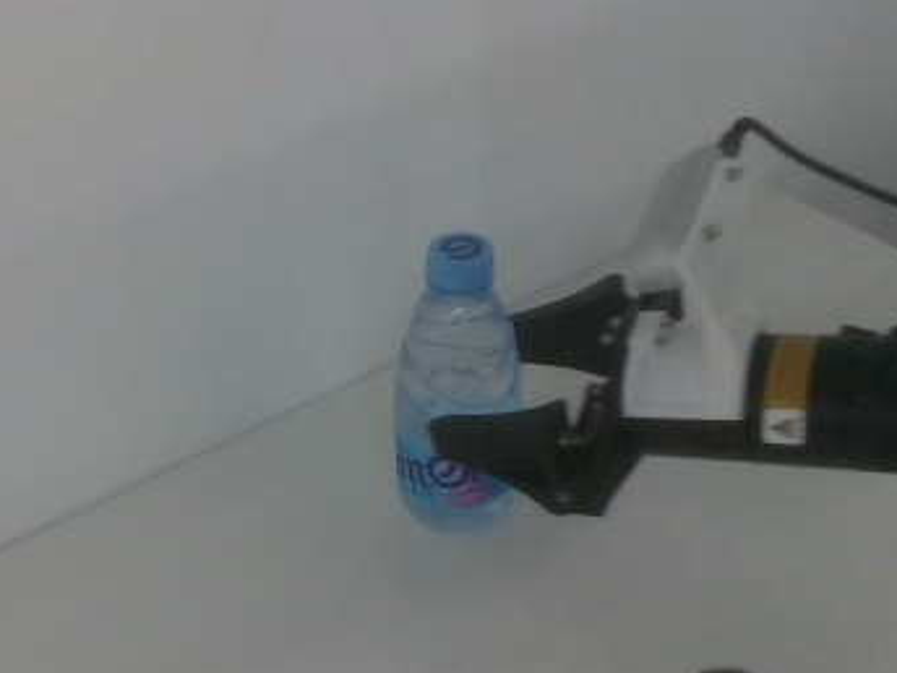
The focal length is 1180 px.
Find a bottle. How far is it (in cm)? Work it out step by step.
Position in the image: (455, 397)
Opposite edges: (395, 382), (522, 382)
Size in the image = 522 - 395 = 127 px
Real size ≈ 6.3 cm
Distance from the camera = focal length * real size / size in the image = 1180 * 6.3 / 127 = 58.5 cm
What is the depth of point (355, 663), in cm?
58.2
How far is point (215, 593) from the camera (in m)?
0.627
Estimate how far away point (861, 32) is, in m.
0.838
